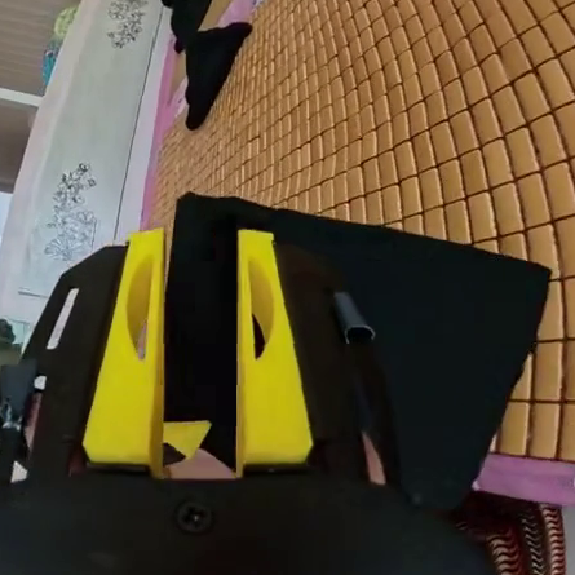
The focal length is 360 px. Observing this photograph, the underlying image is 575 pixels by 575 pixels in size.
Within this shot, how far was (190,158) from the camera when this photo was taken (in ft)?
3.055

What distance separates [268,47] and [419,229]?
53.7cm

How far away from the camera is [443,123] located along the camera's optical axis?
312mm

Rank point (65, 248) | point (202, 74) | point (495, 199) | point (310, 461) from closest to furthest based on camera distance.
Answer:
point (310, 461), point (495, 199), point (202, 74), point (65, 248)

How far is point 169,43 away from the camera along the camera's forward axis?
1.353m

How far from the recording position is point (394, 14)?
36.4 cm

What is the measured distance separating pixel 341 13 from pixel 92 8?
1.536m

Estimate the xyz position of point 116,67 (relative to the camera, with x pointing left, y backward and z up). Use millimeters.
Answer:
(708, -1253, 955)

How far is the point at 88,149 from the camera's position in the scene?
46.95 inches

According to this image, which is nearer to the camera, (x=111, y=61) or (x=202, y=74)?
(x=202, y=74)

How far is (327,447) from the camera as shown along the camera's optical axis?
6.7 centimetres

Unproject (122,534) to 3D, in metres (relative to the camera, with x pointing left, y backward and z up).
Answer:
(0.021, -0.043, -0.037)

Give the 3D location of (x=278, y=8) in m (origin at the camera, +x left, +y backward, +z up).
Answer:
(-0.012, -0.613, 0.570)

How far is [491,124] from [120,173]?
1326 mm

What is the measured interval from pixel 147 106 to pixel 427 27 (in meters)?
1.331

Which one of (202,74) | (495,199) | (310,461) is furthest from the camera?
(202,74)

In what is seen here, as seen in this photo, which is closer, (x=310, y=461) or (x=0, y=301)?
(x=310, y=461)

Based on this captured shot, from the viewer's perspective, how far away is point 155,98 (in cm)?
133.4

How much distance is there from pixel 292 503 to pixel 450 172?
32.4 centimetres

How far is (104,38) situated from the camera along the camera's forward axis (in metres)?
1.224

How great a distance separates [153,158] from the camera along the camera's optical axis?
1298 millimetres

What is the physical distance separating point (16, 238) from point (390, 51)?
130.6 centimetres

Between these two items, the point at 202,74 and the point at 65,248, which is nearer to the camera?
the point at 202,74
